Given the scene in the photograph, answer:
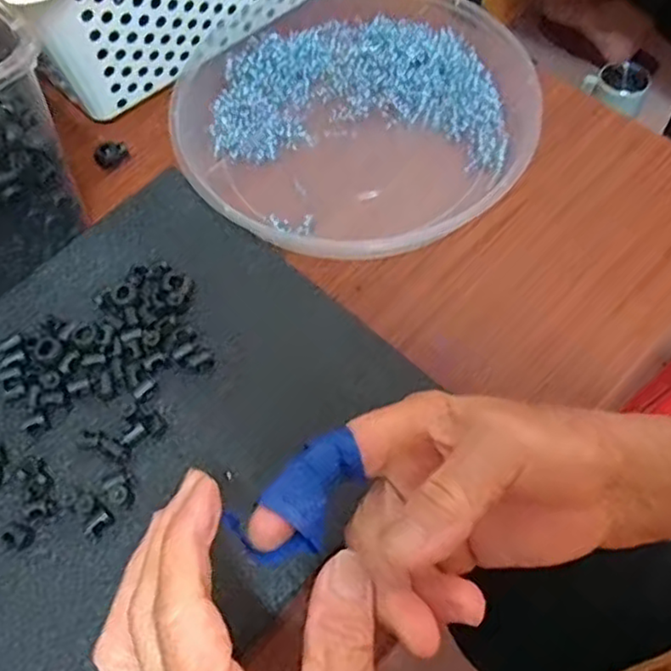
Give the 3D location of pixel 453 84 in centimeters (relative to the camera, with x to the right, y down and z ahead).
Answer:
(8.2, -17.4, 45.9)

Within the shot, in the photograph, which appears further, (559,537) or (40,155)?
(40,155)

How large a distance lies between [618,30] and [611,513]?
44.02 inches

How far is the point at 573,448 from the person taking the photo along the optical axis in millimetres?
244

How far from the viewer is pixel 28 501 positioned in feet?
1.112

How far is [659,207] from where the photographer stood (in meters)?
0.423

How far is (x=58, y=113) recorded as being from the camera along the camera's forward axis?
0.484 meters

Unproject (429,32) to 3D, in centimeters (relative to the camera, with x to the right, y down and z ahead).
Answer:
(6.7, -21.8, 47.5)

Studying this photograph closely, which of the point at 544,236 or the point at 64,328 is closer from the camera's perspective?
the point at 64,328

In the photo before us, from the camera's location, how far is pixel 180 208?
0.417 m

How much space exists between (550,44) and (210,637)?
1299 mm

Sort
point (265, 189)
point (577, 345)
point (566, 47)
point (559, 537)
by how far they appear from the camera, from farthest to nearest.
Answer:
1. point (566, 47)
2. point (265, 189)
3. point (577, 345)
4. point (559, 537)

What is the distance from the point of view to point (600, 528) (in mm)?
261

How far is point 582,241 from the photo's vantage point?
1.383 feet

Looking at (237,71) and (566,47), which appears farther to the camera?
(566,47)

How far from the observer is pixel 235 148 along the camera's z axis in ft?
1.474

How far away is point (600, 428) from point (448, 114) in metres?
0.272

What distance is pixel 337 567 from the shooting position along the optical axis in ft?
0.762

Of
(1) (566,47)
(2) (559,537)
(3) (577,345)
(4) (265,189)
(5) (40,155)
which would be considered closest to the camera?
(2) (559,537)

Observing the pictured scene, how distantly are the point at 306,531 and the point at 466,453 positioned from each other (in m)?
0.064

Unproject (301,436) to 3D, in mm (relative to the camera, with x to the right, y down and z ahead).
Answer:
(-18, 54, 352)

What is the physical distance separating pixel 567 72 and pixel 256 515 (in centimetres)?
124.2

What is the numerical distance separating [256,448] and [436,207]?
19.3cm
